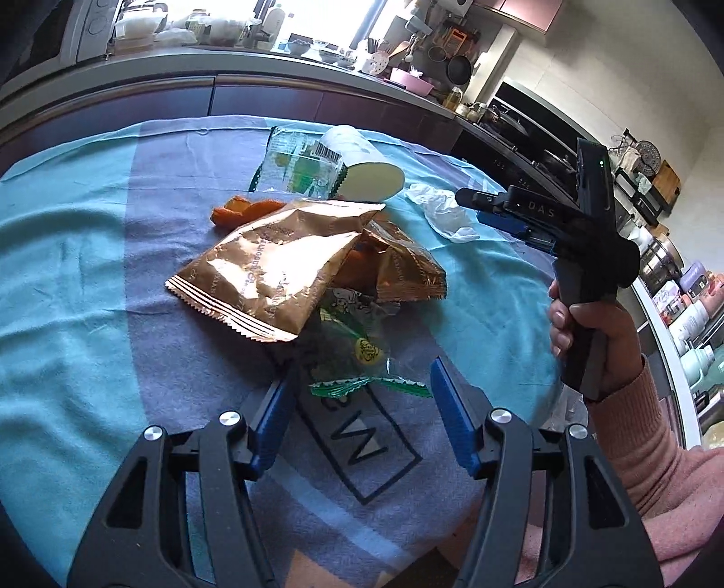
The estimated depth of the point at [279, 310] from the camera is 11 cm.
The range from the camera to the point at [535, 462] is 6 cm.
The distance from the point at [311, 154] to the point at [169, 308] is 16 cm.
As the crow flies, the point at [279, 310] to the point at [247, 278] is 3 cm.
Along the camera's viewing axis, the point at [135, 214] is 14 cm out.
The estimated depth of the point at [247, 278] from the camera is 12 cm.
